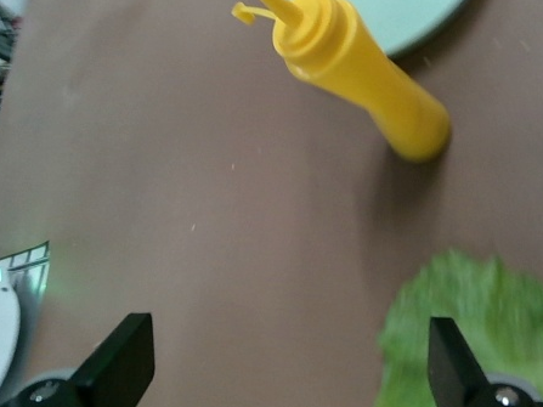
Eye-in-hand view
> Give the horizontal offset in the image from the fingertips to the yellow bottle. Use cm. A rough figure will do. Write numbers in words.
right: one centimetre
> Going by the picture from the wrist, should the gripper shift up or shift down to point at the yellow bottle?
up
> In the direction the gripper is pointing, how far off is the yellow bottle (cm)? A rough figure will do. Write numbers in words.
five centimetres
